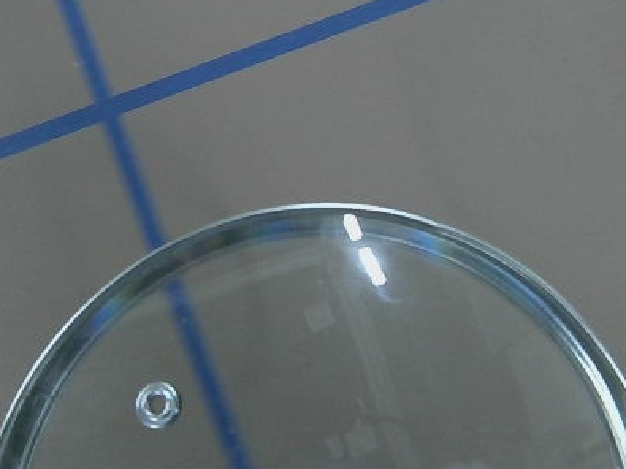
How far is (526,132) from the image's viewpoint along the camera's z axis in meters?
0.359

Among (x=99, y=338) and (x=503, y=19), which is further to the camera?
(x=503, y=19)

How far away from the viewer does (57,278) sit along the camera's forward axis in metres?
0.362

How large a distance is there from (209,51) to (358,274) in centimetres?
16.3

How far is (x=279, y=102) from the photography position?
360mm

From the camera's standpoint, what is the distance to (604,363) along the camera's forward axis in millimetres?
219

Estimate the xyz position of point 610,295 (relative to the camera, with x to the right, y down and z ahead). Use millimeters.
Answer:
(143, 29, 361)

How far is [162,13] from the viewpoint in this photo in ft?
1.181

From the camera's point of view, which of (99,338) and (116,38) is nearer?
(99,338)

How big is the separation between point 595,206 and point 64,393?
0.261 meters

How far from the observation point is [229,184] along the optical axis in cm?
36.0

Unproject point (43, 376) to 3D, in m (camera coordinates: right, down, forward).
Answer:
(-0.078, 0.041, 0.213)

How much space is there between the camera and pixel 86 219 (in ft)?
1.185

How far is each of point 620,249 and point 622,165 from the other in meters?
0.041

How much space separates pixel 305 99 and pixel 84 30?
0.382 feet

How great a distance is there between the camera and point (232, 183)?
0.360 metres

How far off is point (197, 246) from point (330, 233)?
0.144ft

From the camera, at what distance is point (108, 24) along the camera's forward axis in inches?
14.19

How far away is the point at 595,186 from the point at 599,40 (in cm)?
7.2

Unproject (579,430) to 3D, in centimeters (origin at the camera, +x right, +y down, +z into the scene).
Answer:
(8.2, 6.0, 23.4)

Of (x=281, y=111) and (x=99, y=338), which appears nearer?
(x=99, y=338)
